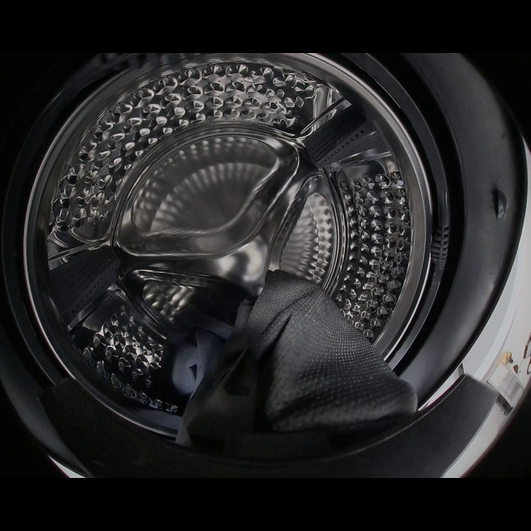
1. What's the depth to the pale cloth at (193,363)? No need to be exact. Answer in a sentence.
The pale cloth at (193,363) sits about 15 cm away.
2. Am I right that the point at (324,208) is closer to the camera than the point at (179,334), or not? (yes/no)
no
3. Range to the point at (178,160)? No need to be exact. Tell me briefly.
About 18 cm from the camera.
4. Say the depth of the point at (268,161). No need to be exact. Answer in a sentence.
The point at (268,161) sits about 23 cm away.
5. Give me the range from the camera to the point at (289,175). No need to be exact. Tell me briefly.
24 cm from the camera.
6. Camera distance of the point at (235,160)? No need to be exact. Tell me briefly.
Roughly 21 cm.
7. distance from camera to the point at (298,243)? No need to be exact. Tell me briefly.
Around 29 cm.
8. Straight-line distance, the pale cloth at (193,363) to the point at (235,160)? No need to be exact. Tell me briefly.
Approximately 32 cm.
